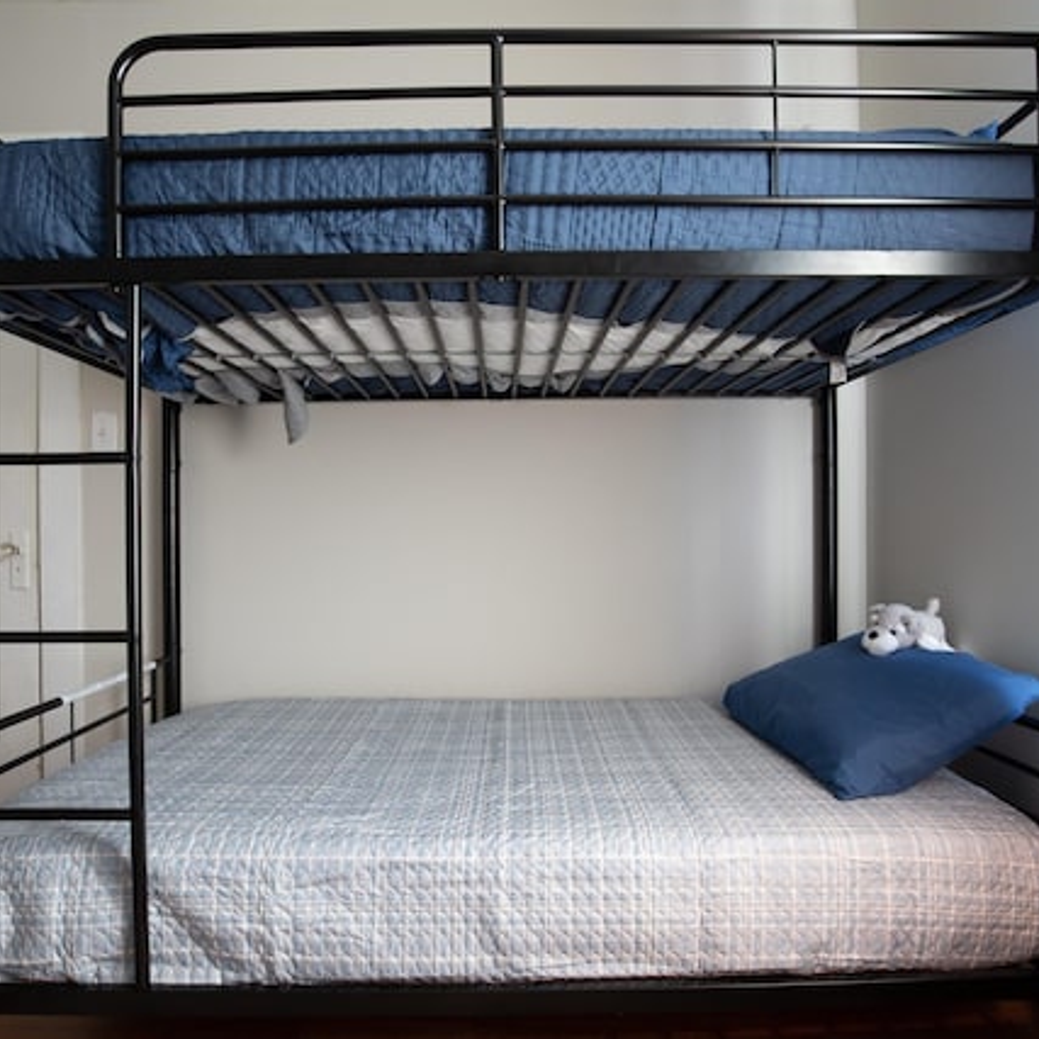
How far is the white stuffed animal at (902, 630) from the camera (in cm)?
194.1
